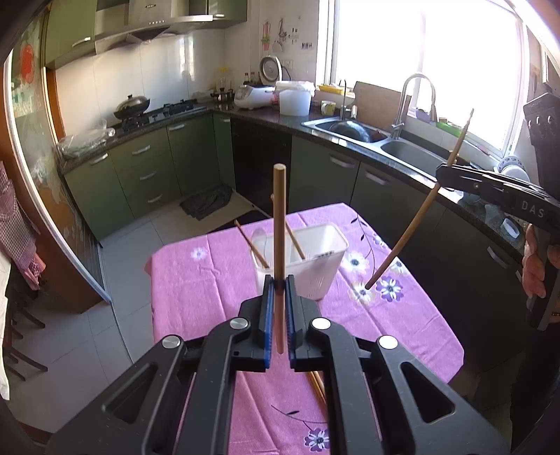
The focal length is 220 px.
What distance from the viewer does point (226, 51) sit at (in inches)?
63.39

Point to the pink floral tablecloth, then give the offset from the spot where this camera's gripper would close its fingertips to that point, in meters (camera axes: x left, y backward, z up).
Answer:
(196,280), offset (0.181, -0.317, -0.079)

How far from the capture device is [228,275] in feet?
1.51

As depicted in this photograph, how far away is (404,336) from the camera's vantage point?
13.62 inches

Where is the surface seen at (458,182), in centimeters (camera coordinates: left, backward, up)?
(-15.0, -12.9, 3.9)

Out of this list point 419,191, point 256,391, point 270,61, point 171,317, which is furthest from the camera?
point 270,61

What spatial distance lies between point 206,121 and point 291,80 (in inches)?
30.29

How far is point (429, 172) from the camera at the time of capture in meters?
0.91

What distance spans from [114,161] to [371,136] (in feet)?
5.50

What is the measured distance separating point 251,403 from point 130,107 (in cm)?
179.5

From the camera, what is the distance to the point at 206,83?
1.76m

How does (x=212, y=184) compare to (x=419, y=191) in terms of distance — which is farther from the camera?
(x=212, y=184)

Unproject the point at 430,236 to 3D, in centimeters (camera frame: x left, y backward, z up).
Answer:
(-61.1, -70.6, -2.8)

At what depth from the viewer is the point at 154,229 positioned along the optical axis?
159.4 cm

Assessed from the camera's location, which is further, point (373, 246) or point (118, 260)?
point (118, 260)

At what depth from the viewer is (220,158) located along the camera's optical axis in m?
1.77

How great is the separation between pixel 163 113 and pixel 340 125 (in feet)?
4.65

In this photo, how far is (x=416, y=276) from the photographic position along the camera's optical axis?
840mm
